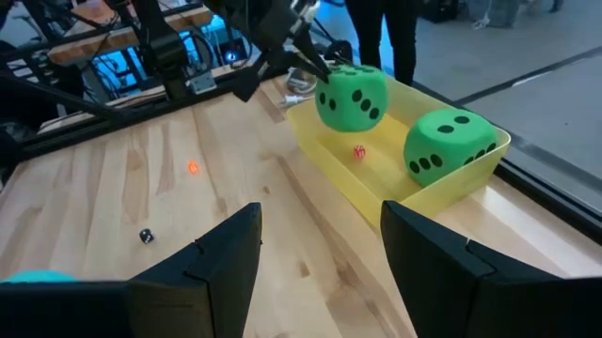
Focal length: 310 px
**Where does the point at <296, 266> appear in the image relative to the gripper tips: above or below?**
Below.

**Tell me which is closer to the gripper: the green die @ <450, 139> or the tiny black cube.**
The green die.

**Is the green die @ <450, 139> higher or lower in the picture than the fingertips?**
Higher.

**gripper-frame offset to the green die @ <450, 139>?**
Right 15.6 cm; down 3.4 cm; forward 23.5 cm.

